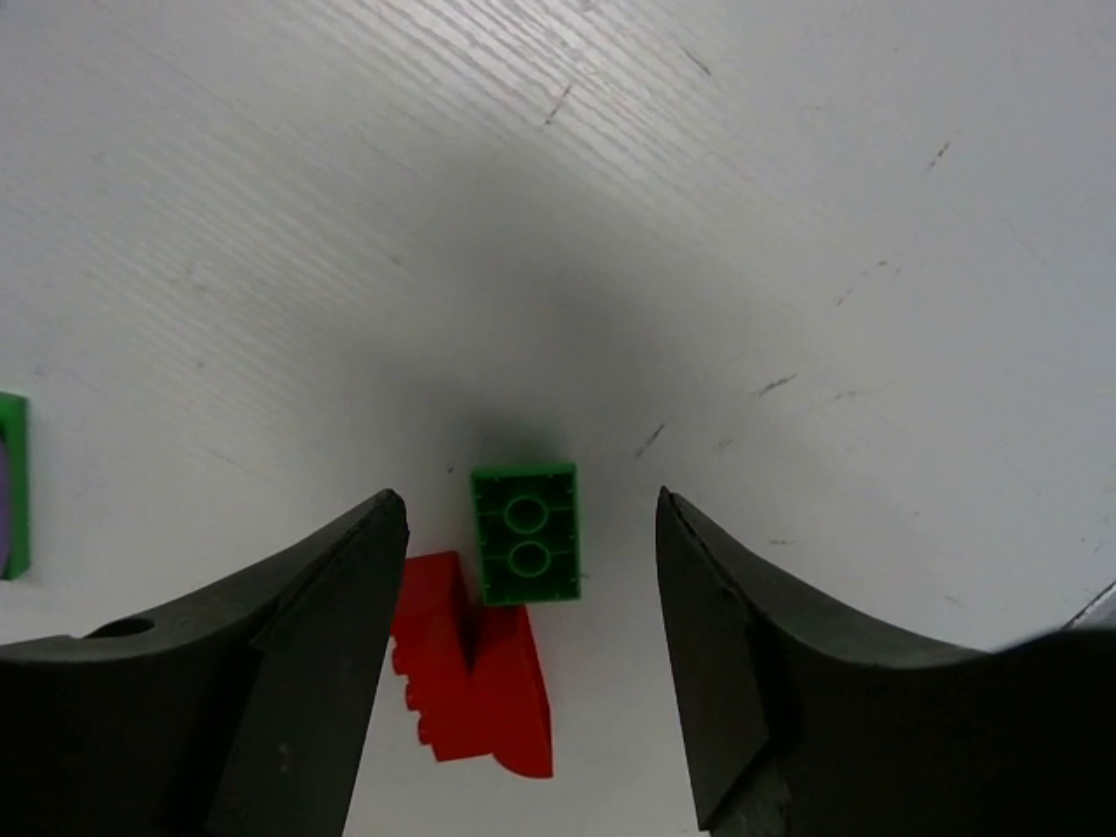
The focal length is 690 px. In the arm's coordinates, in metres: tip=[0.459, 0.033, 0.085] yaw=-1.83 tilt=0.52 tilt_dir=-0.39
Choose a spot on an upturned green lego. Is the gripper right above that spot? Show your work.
Upturned green lego: at (525, 532)
Spot straight below the gripper: (521, 398)
Gap right in the image ~ 0.000 m
Gap up in the image ~ -0.036 m
Image right, in the arm's axes = (cos(yaw), sin(yaw)) = (cos(-1.83), sin(-1.83)) = (-0.256, -0.967)
Image up, in the arm's axes = (-sin(yaw), cos(yaw)) = (0.967, -0.256)
Move = gap right * image right + gap up * image up = 0.000 * (-0.256, -0.967) + (-0.036) * (0.967, -0.256) = (-0.035, 0.009) m
Goal = tip + move = (0.459, 0.033) + (-0.035, 0.009) = (0.424, 0.042) m
Distance to move = sqrt((-0.035)**2 + 0.009**2) = 0.036 m
Lined up (within 0.02 m)? 0.036 >= 0.02, so no
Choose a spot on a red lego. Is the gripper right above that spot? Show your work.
Red lego: at (468, 686)
Spot straight below the gripper: (521, 398)
Gap right in the image ~ -0.019 m
Gap up in the image ~ -0.087 m
Image right, in the arm's axes = (cos(yaw), sin(yaw)) = (cos(-1.83), sin(-1.83)) = (-0.256, -0.967)
Image up, in the arm's axes = (-sin(yaw), cos(yaw)) = (0.967, -0.256)
Move = gap right * image right + gap up * image up = -0.019 * (-0.256, -0.967) + (-0.087) * (0.967, -0.256) = (-0.079, 0.041) m
Goal = tip + move = (0.459, 0.033) + (-0.079, 0.041) = (0.380, 0.074) m
Distance to move = sqrt((-0.079)**2 + 0.041**2) = 0.089 m
Lined up (within 0.02 m)? 0.089 >= 0.02, so no
